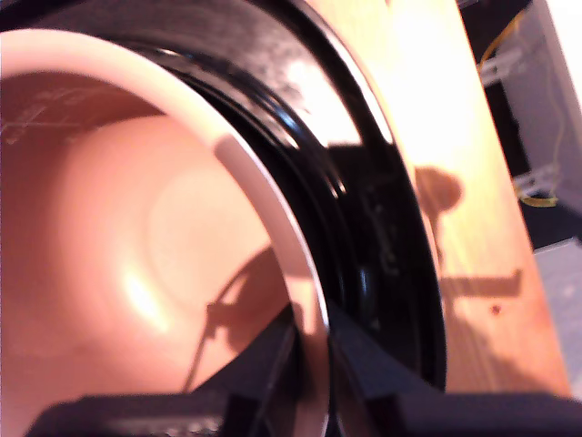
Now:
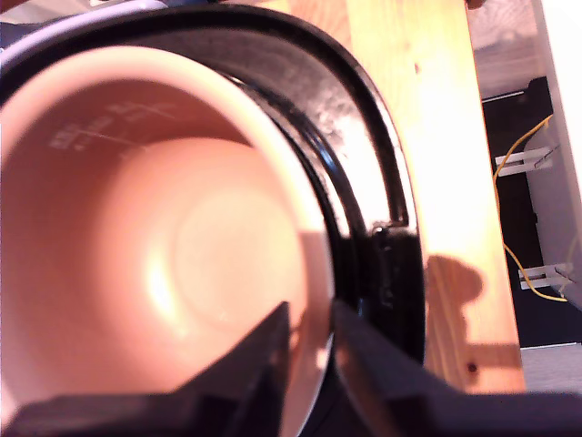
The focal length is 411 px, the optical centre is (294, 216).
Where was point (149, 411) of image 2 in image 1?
on the gripper
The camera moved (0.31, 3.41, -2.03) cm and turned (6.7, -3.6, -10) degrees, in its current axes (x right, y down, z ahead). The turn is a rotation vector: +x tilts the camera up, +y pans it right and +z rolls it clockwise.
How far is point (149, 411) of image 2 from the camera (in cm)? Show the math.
Same point in image 1: it moves with the camera, so can't triangulate
Depth by eye ≈ 5.7 cm
